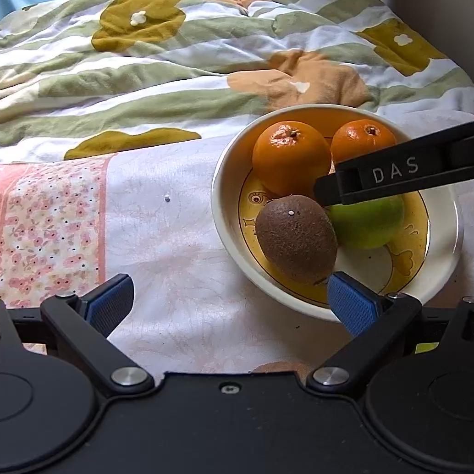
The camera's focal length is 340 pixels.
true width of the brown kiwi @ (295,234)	2 in
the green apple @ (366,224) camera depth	9 in
